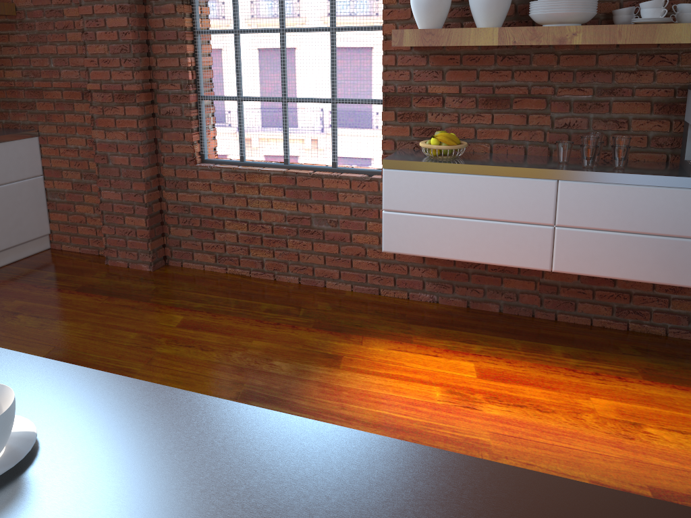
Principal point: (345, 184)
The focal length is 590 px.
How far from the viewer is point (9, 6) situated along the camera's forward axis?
3.91 metres

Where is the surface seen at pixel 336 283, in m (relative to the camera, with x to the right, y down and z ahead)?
(-0.05, 0.59, 3.53)

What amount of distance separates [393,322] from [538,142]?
1.18 meters

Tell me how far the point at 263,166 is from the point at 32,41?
72.5 inches

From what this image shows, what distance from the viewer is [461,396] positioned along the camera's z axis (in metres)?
2.43

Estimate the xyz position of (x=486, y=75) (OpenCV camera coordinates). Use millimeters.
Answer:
(702, -545, 2964)

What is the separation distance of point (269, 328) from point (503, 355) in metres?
1.16

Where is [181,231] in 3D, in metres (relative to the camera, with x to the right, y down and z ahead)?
(-1.07, 0.31, 3.86)

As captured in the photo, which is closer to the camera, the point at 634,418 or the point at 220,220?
the point at 634,418

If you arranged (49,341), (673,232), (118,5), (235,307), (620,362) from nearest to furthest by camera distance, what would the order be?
(673,232), (620,362), (49,341), (235,307), (118,5)

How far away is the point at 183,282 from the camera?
3650mm

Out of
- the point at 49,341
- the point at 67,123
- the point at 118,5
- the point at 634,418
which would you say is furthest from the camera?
the point at 67,123

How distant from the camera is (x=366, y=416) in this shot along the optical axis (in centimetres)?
231

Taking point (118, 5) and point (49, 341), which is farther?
point (118, 5)

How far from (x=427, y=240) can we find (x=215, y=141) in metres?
1.71

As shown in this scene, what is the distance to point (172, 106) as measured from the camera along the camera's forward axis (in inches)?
145

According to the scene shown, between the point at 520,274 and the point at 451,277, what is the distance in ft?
1.20

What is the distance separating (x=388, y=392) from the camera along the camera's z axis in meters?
2.46

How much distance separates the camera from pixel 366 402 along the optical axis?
2399 millimetres

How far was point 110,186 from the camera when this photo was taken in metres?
3.82

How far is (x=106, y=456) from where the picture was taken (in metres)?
0.74

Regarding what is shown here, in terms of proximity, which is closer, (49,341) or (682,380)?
(682,380)

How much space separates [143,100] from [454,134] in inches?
76.0
